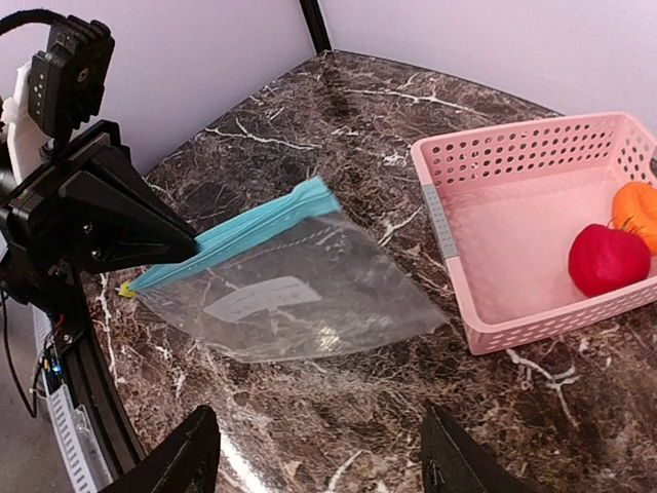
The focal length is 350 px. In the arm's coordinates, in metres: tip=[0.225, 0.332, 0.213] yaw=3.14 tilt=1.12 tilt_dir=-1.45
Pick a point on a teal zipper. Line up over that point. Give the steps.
Teal zipper: at (311, 199)
Spot straight below the gripper: (383, 459)
Gap right in the picture ≈ -0.003 m
Gap up in the picture ≈ 0.091 m
Picture right, in the arm's axes = (cos(yaw), sin(yaw)) = (cos(3.14), sin(3.14)) = (-1.000, 0.002)
Picture up, in the arm's axes = (-sin(yaw), cos(yaw)) = (-0.002, -1.000)
Move = gap right × picture right + gap up × picture up = -0.003 × (-1.000, 0.002) + 0.091 × (-0.002, -1.000) = (0.003, -0.091) m
Target = tip + move = (0.225, 0.332) + (0.003, -0.091) = (0.228, 0.241) m
Distance to move = √(0.003² + (-0.091)²) = 0.091 m
Lined up before the move (within 0.02 m)? 0.091 ≥ 0.02, so no
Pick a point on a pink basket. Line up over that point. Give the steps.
Pink basket: at (511, 190)
Spot straight below the gripper: (383, 459)
Gap right in the picture ≈ 0.181 m
Gap up in the picture ≈ 0.260 m
Picture right, in the arm's axes = (cos(yaw), sin(yaw)) = (cos(3.14), sin(3.14)) = (-1.000, 0.002)
Picture up, in the arm's axes = (-sin(yaw), cos(yaw)) = (-0.002, -1.000)
Move = gap right × picture right + gap up × picture up = 0.181 × (-1.000, 0.002) + 0.260 × (-0.002, -1.000) = (-0.182, -0.260) m
Target = tip + move = (0.225, 0.332) + (-0.182, -0.260) = (0.043, 0.072) m
Distance to move = √((-0.182)² + (-0.260)²) = 0.317 m
Lined up before the move (within 0.02 m)? 0.317 ≥ 0.02, so no
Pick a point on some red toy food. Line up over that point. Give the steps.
Red toy food: at (608, 259)
Spot straight below the gripper: (383, 459)
Gap right in the picture ≈ 0.211 m
Gap up in the picture ≈ 0.112 m
Picture right, in the arm's axes = (cos(yaw), sin(yaw)) = (cos(3.14), sin(3.14)) = (-1.000, 0.002)
Picture up, in the arm's axes = (-sin(yaw), cos(yaw)) = (-0.002, -1.000)
Move = gap right × picture right + gap up × picture up = 0.211 × (-1.000, 0.002) + 0.112 × (-0.002, -1.000) = (-0.211, -0.112) m
Target = tip + move = (0.225, 0.332) + (-0.211, -0.112) = (0.014, 0.220) m
Distance to move = √((-0.211)² + (-0.112)²) = 0.239 m
Lined up before the move (within 0.02 m)? 0.239 ≥ 0.02, so no
